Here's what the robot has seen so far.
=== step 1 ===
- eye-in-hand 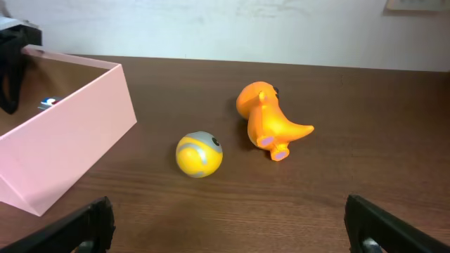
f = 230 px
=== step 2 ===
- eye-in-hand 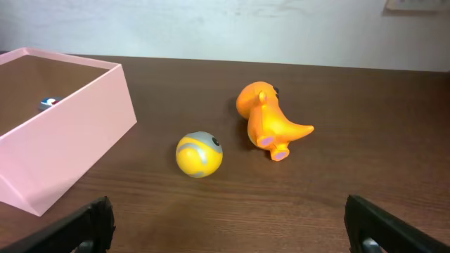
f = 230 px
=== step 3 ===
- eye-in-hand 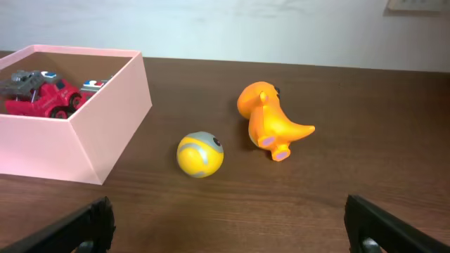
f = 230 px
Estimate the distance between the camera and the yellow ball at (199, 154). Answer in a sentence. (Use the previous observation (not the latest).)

I'd say 0.277 m.

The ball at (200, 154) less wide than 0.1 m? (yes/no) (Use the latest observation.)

Yes

